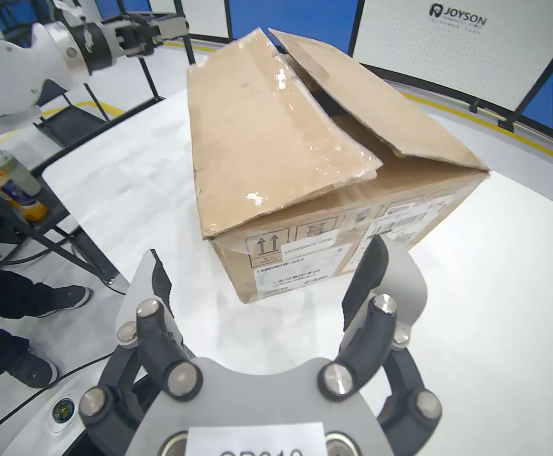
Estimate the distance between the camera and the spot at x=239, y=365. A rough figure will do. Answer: Maybe 247mm.
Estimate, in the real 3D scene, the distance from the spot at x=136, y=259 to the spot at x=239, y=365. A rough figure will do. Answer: roughly 214mm
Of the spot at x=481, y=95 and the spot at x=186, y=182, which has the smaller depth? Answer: The spot at x=186, y=182 is closer.
